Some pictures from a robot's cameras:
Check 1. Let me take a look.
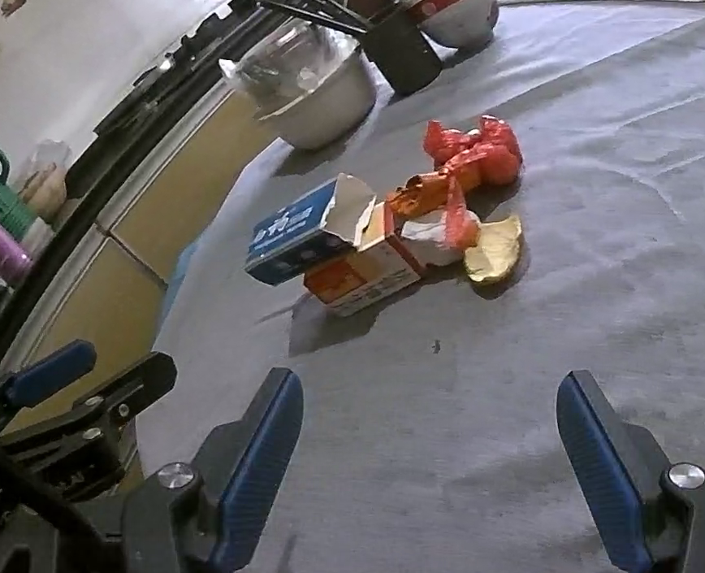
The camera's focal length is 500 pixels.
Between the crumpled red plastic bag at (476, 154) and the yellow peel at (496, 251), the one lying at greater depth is the crumpled red plastic bag.
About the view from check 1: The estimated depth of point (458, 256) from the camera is 13.2 inches.
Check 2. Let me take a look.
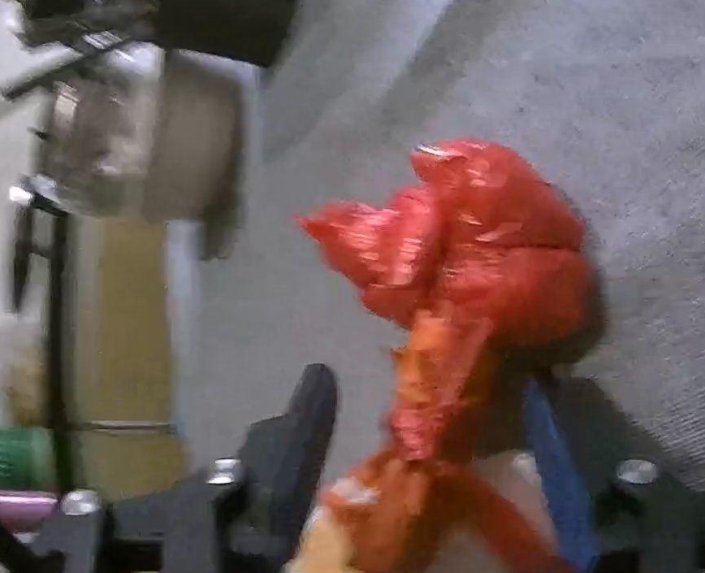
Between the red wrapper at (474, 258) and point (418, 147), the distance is 3.6 inches.
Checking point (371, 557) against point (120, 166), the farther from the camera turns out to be point (120, 166).
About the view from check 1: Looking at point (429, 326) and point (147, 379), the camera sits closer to point (147, 379).
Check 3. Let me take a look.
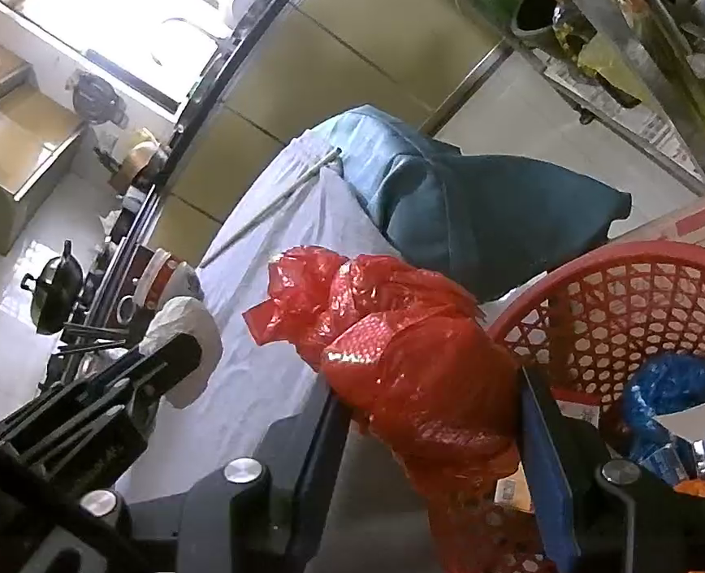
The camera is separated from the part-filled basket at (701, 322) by 10.3 inches.
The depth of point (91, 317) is 50.1 inches.
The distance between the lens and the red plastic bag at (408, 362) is 4.0 inches.
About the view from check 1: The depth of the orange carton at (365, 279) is 14.2 inches.
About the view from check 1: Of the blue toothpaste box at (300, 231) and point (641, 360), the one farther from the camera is the blue toothpaste box at (300, 231).
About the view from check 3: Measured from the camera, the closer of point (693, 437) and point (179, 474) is point (693, 437).
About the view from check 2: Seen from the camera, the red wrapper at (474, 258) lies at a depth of 4.3 inches.
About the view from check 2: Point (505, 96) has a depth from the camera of 5.9 inches.
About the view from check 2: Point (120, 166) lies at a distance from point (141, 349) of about 13.3 inches.
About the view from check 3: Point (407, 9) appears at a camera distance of 58.4 inches.
